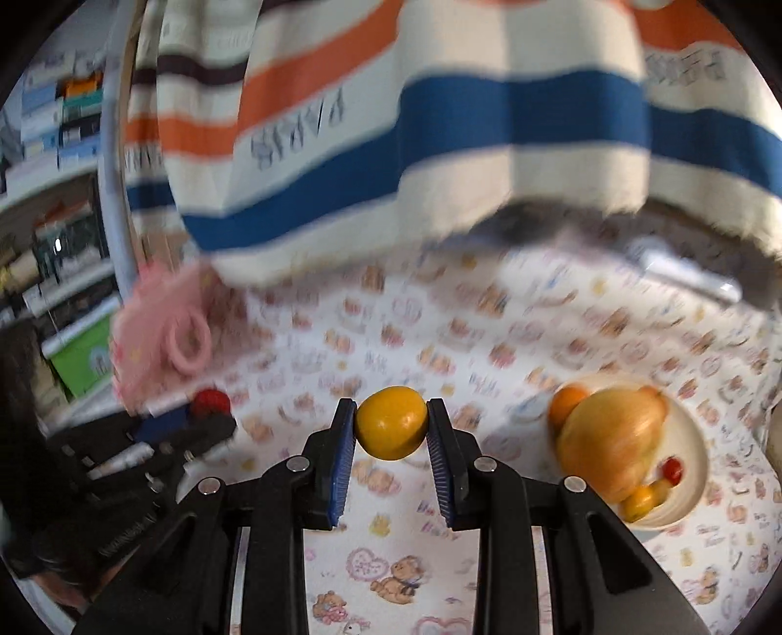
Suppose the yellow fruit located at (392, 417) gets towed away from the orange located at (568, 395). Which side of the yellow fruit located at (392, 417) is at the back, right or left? right
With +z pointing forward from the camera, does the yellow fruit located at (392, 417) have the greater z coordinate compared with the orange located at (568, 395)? no
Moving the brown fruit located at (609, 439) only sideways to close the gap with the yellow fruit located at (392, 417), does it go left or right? left
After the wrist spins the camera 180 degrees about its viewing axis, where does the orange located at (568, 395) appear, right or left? left
